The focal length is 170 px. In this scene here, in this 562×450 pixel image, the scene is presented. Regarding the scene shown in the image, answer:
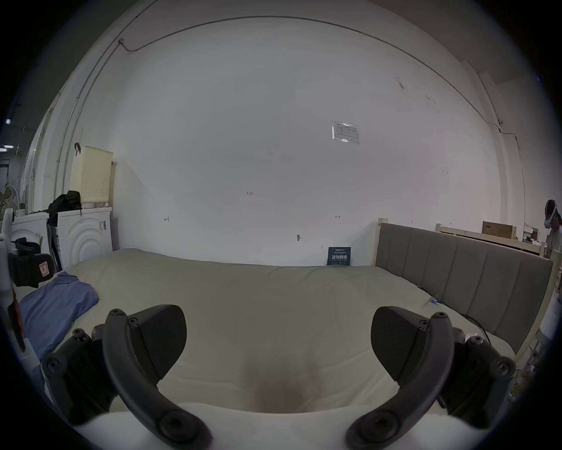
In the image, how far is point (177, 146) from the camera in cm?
98.7

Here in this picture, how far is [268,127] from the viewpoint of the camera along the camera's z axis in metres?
1.019

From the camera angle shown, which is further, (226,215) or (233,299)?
(226,215)

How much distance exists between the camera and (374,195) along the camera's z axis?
3.649 feet

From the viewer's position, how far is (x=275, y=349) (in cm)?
36.1

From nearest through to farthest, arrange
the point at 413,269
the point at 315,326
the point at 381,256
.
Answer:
the point at 315,326, the point at 413,269, the point at 381,256

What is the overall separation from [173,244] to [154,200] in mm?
371

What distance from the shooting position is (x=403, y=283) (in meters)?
0.659

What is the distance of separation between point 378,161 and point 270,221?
3.098ft

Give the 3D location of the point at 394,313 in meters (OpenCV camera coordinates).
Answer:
(0.057, 0.044, 0.063)

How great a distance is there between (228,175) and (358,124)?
41.28 inches

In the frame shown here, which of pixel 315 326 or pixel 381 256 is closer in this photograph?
pixel 315 326

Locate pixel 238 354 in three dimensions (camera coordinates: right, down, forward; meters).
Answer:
(-0.108, 0.325, 0.330)

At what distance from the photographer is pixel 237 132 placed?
3.307 ft

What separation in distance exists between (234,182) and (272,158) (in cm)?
29.6

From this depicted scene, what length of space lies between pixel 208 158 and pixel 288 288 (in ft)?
3.149

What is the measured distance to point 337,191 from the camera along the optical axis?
3.591 feet

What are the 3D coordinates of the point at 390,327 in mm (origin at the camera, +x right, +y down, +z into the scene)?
(56, 52, 63)

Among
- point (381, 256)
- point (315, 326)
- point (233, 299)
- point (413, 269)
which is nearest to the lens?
point (315, 326)

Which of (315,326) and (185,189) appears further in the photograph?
(185,189)

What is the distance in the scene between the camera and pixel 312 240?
111.7 cm

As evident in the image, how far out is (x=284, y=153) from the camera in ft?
3.436

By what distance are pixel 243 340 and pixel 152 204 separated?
119.9 cm
